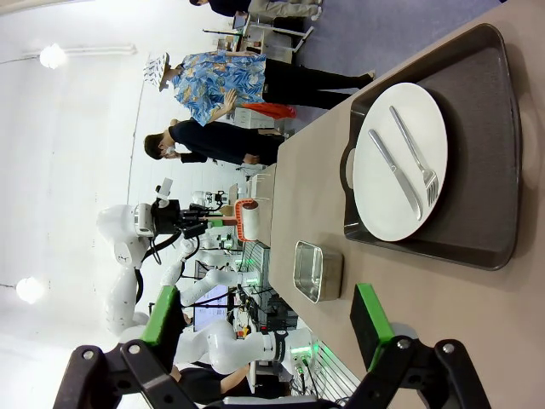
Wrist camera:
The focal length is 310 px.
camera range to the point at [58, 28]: 320.1 cm
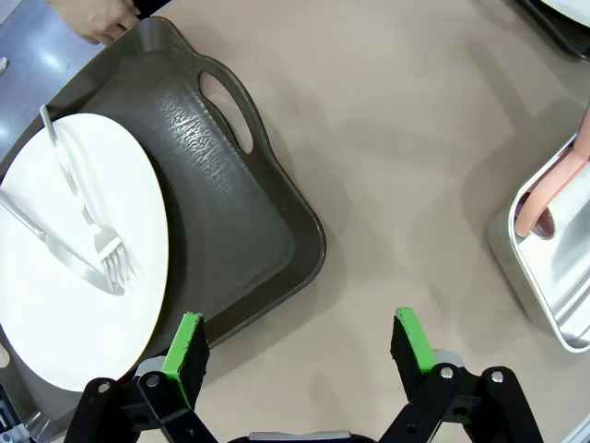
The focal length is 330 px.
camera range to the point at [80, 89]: 26.9 cm
